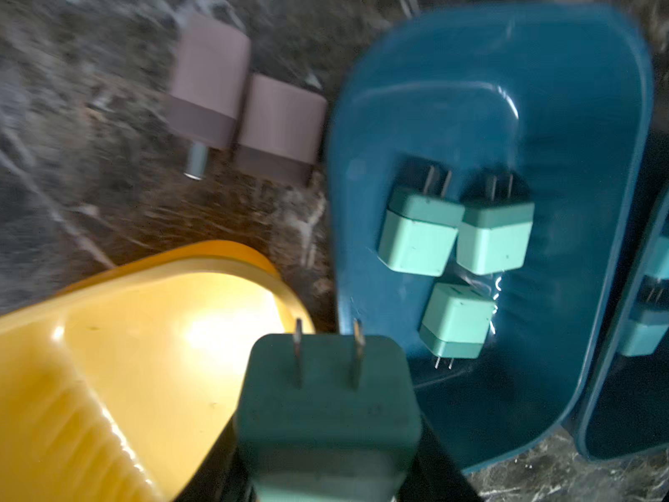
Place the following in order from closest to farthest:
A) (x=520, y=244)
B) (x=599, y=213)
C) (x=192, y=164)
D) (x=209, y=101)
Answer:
(x=209, y=101) < (x=192, y=164) < (x=599, y=213) < (x=520, y=244)

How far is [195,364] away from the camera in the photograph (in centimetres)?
18.9

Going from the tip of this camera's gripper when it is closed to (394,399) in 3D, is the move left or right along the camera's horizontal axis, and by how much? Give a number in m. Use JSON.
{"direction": "right", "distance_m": 0.019}

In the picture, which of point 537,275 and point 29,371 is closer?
point 29,371

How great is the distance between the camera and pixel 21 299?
15.3 cm

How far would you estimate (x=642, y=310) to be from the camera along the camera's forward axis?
262 mm

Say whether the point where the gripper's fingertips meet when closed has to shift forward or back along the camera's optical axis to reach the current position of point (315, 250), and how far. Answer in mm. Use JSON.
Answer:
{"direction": "forward", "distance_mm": 95}

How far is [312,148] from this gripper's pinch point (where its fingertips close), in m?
0.11

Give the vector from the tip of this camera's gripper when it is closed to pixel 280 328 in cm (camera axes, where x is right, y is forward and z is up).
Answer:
(-3.4, 10.1, -0.2)

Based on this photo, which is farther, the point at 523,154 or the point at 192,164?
the point at 523,154

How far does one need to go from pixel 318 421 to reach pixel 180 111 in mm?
119

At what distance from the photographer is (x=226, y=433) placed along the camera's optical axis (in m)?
0.07

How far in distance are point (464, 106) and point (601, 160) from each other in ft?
0.25

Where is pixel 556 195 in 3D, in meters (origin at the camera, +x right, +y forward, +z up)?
(0.139, 0.184, 0.033)

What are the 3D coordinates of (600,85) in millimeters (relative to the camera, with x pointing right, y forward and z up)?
(132, 146, 77)

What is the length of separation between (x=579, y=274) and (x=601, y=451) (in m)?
0.15

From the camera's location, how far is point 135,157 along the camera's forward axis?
0.15m

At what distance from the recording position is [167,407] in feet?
0.63

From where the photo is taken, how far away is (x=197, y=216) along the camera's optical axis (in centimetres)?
16.5

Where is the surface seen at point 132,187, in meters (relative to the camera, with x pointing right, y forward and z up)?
(-0.113, 0.151, 0.034)

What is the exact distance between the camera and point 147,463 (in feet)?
0.67

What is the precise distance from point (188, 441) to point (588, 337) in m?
0.28

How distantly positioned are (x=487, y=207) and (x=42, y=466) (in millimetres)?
295

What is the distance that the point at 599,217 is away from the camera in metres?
0.17

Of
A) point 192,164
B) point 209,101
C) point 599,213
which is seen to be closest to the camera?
point 209,101

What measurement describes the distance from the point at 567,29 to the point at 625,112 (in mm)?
52
